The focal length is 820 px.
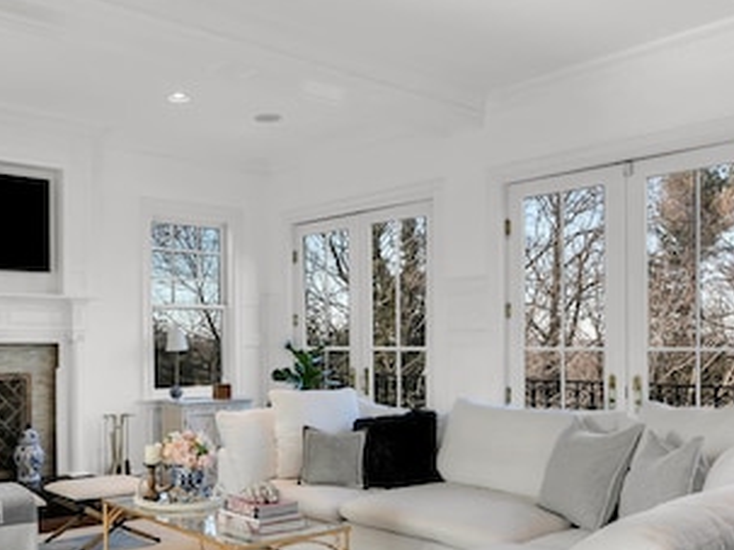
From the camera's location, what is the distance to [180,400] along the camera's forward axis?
606cm

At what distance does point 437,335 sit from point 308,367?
3.55 ft

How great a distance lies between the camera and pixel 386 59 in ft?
15.7

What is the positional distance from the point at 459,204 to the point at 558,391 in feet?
4.63

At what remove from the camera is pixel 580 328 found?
5.14 meters

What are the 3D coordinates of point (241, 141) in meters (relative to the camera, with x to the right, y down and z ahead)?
(-0.99, -1.02, 6.37)

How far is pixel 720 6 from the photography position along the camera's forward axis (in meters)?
4.37

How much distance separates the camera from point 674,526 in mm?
2050

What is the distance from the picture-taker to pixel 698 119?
15.5 feet

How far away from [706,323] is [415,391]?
2017 millimetres

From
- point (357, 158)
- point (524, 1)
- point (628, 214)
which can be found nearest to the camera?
point (524, 1)

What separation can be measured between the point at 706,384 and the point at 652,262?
714 mm

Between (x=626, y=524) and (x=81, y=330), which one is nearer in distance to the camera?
(x=626, y=524)

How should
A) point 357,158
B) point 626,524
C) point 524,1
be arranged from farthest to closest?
point 357,158
point 524,1
point 626,524

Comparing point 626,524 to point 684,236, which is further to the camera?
point 684,236

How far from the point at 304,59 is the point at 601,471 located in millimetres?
2459

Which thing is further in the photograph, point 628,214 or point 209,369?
point 209,369

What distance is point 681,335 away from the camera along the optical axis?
4755mm

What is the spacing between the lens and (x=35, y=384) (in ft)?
18.2

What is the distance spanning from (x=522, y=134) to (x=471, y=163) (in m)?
0.41

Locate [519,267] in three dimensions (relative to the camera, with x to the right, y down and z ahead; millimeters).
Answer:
(924, -29, 5449)

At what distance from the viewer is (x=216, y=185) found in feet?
22.4

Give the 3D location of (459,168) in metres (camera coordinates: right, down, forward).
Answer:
(0.58, -0.70, 5.79)
